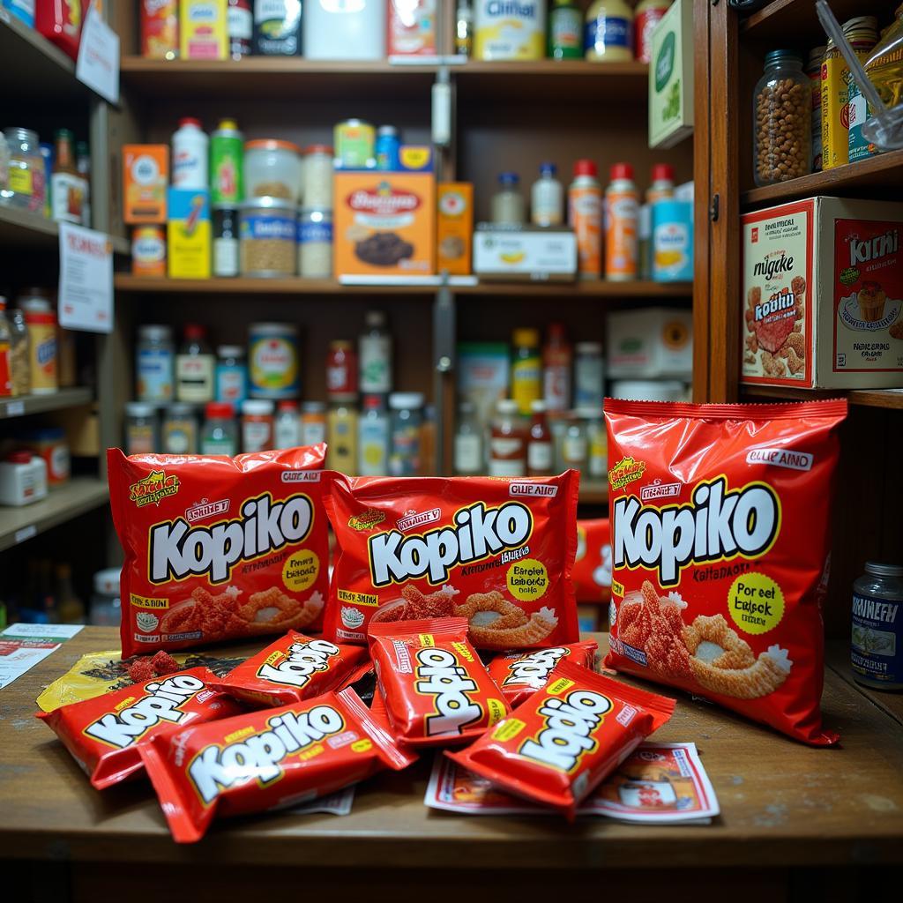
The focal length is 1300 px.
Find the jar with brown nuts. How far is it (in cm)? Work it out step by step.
Pixel: (782, 120)
Edge pixels: (780, 181), (785, 50)
Apparent size = √((785 - 780)² + (181 - 50)²) = 131 px
Physical size ≈ 13.3 cm
Depth = focal length × physical size / apparent size = 1300 × 13.3 / 131 = 132.0 cm
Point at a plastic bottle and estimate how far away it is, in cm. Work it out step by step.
Pixel: (586, 218)
Edge pixels: (582, 160), (590, 278)
Apparent size = √((590 - 582)² + (278 - 160)²) = 118 px
Physical size ≈ 18.8 cm
Depth = focal length × physical size / apparent size = 1300 × 18.8 / 118 = 207.1 cm
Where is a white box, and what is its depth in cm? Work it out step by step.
Pixel: (525, 253)
Edge pixels: (473, 250), (576, 257)
Apparent size = √((576 - 473)² + (257 - 250)²) = 103 px
Physical size ≈ 16.0 cm
Depth = focal length × physical size / apparent size = 1300 × 16.0 / 103 = 201.9 cm
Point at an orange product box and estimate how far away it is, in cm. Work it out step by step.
Pixel: (384, 223)
Edge pixels: (372, 170), (397, 274)
Apparent size = √((397 - 372)² + (274 - 170)²) = 107 px
Physical size ≈ 16.9 cm
Depth = focal length × physical size / apparent size = 1300 × 16.9 / 107 = 205.3 cm
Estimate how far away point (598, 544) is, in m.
1.84
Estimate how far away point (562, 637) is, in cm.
133.5
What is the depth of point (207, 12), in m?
2.06
